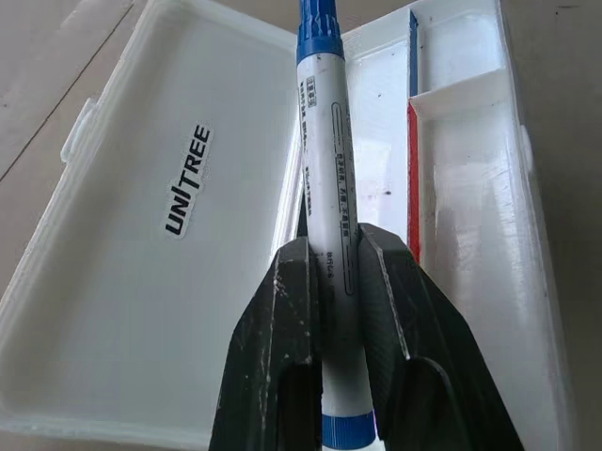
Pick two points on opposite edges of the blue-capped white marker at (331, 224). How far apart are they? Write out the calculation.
Actual size ≈ 1.3 cm
Endpoints: (306, 226), (358, 223)
Apparent size = √((358 − 306)² + (226 − 223)²) = 52 px
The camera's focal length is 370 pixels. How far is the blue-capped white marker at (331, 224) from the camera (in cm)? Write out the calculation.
Depth = focal length × actual size / apparent size = 370 × 1.3 / 52 = 9.2 cm
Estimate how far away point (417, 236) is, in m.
0.161
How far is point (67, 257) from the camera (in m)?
0.137
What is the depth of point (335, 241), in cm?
9.0
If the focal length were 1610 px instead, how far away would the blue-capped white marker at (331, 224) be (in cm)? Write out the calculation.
Depth = focal length × actual size / apparent size = 1610 × 1.3 / 52 = 40.2 cm
